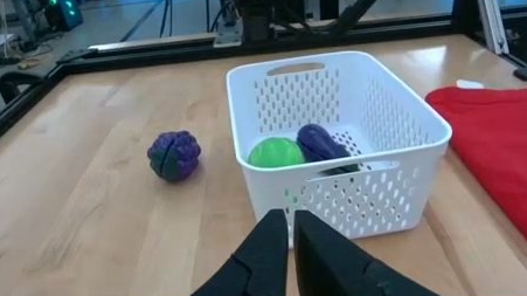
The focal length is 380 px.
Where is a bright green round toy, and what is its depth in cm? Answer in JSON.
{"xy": [276, 152], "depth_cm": 31.7}
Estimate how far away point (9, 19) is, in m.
3.541
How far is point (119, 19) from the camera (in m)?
3.824
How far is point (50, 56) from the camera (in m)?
3.147
